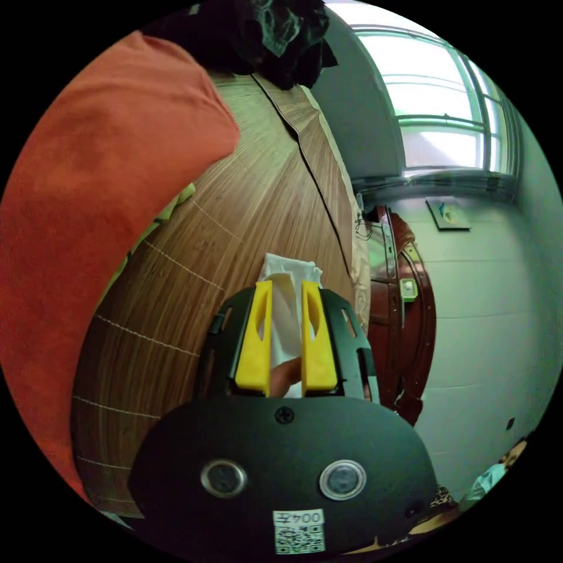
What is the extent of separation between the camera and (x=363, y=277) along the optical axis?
1288mm

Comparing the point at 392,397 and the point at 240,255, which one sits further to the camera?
the point at 392,397

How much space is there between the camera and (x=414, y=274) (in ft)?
4.609

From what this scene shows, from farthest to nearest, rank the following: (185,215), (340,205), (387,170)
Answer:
(387,170) > (340,205) > (185,215)

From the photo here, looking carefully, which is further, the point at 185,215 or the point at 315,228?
the point at 315,228

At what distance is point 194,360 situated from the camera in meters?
0.154

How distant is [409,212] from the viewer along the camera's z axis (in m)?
1.800

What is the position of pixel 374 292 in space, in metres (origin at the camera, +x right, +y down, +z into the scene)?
(0.813, 0.049, 1.341)

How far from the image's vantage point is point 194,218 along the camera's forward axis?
16.4cm

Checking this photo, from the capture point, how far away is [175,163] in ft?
0.219

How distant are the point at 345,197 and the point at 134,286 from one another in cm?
131.9

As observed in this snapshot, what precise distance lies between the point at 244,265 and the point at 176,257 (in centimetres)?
9.9

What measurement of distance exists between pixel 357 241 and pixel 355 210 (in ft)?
1.251

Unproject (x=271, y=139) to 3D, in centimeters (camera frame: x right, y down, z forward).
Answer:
(-2.7, -33.7, 28.9)

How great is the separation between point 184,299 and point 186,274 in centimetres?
2.7

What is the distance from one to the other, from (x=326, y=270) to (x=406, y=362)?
1263mm

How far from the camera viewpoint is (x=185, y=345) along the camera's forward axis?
5.86 inches

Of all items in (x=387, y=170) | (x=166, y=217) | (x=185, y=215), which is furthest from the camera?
(x=387, y=170)

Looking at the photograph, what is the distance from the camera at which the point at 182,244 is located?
0.504 feet

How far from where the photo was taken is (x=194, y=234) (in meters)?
0.166

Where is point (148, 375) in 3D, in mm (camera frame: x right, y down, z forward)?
(-126, 83, 110)

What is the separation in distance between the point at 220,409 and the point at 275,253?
28.0cm

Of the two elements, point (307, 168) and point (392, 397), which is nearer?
point (307, 168)
